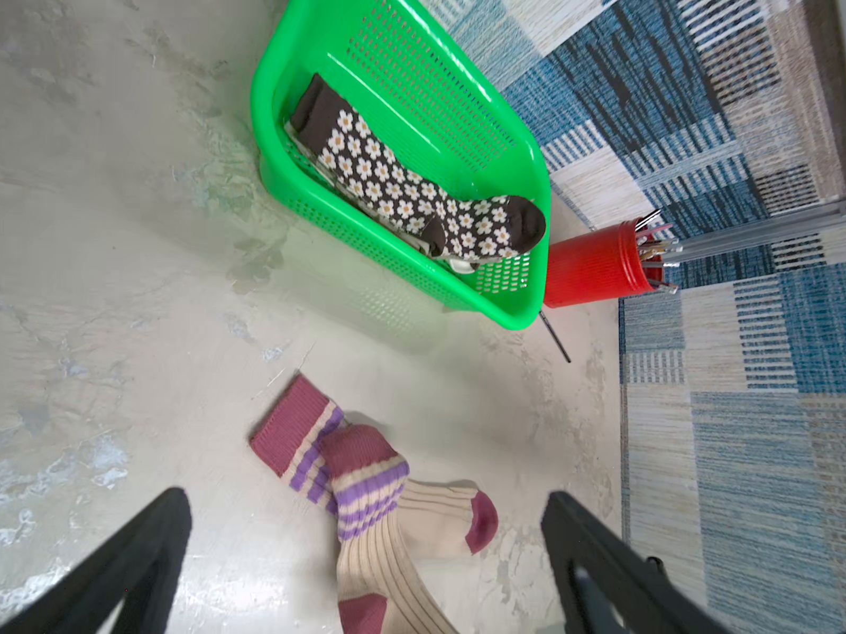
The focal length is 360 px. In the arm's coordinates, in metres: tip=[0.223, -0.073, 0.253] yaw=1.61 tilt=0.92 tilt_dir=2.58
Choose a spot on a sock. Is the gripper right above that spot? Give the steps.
Sock: at (448, 518)
Where the gripper would land: (200, 439)
Gap right in the image: about 0.269 m
Gap up in the image: about -0.096 m
Image right, in the arm's axes = (cos(yaw), sin(yaw)) = (cos(1.61), sin(1.61)) = (-0.039, 0.999)
Image up, in the arm's axes = (-sin(yaw), cos(yaw)) = (-0.999, -0.039)
Move = gap right * image right + gap up * image up = 0.269 * (-0.039, 0.999) + (-0.096) * (-0.999, -0.039) = (0.085, 0.272) m
Goal = tip + move = (0.223, -0.073) + (0.085, 0.272) = (0.308, 0.199) m
Distance to move = sqrt(0.085^2 + 0.272^2) = 0.285 m
Lined up (within 0.02 m)? 0.285 >= 0.02, so no
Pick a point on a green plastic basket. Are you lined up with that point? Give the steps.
Green plastic basket: at (378, 47)
Where the gripper would land: (200, 439)
Gap right in the image: about 0.128 m
Gap up in the image: about 0.385 m
Image right, in the arm's axes = (cos(yaw), sin(yaw)) = (cos(1.61), sin(1.61)) = (-0.039, 0.999)
Image up, in the arm's axes = (-sin(yaw), cos(yaw)) = (-0.999, -0.039)
Move = gap right * image right + gap up * image up = 0.128 * (-0.039, 0.999) + 0.385 * (-0.999, -0.039) = (-0.390, 0.113) m
Goal = tip + move = (0.223, -0.073) + (-0.390, 0.113) = (-0.167, 0.040) m
Distance to move = sqrt((-0.390)^2 + 0.113^2) = 0.406 m
Lined up (within 0.02 m)? 0.406 >= 0.02, so no
